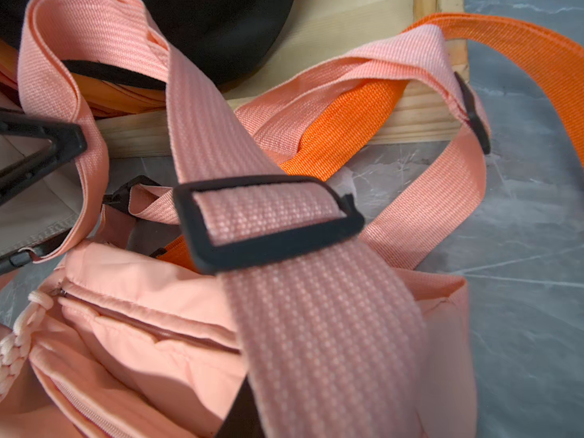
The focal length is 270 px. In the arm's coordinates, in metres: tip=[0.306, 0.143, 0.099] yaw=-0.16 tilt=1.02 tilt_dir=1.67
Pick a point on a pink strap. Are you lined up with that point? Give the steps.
Pink strap: at (366, 357)
Going straight down, the gripper lands at: (355, 350)
Offset right in the image ≈ 0.029 m
Offset up in the image ≈ -0.002 m
Image right, in the arm's axes = (cos(yaw), sin(yaw)) = (cos(-0.16), sin(-0.16)) = (0.987, -0.159)
Image up, in the arm's axes = (-sin(yaw), cos(yaw)) = (0.159, 0.987)
Move = offset right × image right + offset up × image up = 0.029 × (0.987, -0.159) + (-0.002) × (0.159, 0.987) = (0.028, -0.007) m
Goal = tip + move = (0.306, 0.143) + (0.028, -0.007) = (0.334, 0.136) m
Length of the move = √(0.028² + (-0.007)²) = 0.029 m
Lined up (within 0.02 m)? 0.029 ≥ 0.02, so no
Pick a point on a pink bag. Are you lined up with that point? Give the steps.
Pink bag: at (142, 340)
Going straight down, the gripper lands at: (355, 350)
Offset right in the image ≈ -0.092 m
Offset up in the image ≈ 0.002 m
Image right, in the arm's axes = (cos(yaw), sin(yaw)) = (cos(-0.16), sin(-0.16)) = (0.987, -0.159)
Image up, in the arm's axes = (-sin(yaw), cos(yaw)) = (0.159, 0.987)
Move = offset right × image right + offset up × image up = -0.092 × (0.987, -0.159) + 0.002 × (0.159, 0.987) = (-0.090, 0.017) m
Goal = tip + move = (0.306, 0.143) + (-0.090, 0.017) = (0.216, 0.160) m
Length of the move = √((-0.090)² + 0.017²) = 0.092 m
Lined up (within 0.02 m)? 0.092 ≥ 0.02, so no
